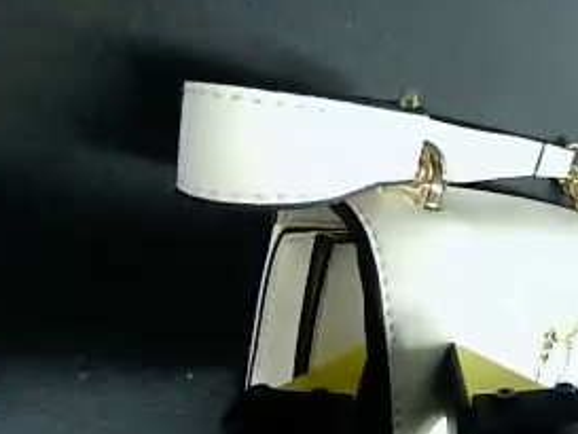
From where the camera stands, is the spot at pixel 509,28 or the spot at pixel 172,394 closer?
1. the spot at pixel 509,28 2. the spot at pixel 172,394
2. the spot at pixel 172,394

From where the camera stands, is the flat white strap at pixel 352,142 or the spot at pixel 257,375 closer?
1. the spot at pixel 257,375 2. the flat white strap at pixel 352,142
2. the flat white strap at pixel 352,142

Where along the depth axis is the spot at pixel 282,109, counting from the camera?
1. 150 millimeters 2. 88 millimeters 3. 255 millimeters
2. 88 millimeters

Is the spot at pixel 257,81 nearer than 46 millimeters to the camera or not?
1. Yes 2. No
2. No

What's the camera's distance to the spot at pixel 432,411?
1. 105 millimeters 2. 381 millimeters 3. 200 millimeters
1. 105 millimeters

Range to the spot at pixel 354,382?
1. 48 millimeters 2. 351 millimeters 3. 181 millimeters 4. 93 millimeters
4. 93 millimeters

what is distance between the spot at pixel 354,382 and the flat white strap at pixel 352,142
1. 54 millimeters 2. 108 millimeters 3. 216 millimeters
1. 54 millimeters

